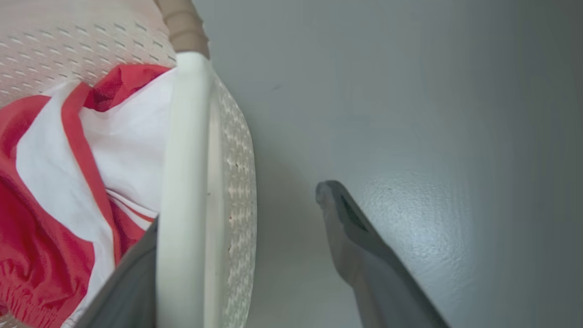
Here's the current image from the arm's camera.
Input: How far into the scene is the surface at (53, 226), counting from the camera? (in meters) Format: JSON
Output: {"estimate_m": 0.164}
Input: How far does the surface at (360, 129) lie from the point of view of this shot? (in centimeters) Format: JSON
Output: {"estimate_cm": 21.1}
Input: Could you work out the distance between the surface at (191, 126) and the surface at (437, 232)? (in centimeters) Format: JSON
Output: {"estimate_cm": 18.6}
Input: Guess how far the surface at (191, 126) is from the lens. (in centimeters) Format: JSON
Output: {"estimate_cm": 6.8}
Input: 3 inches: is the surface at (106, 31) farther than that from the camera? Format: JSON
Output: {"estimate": true}
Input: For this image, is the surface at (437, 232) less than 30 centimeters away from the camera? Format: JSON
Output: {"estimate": true}
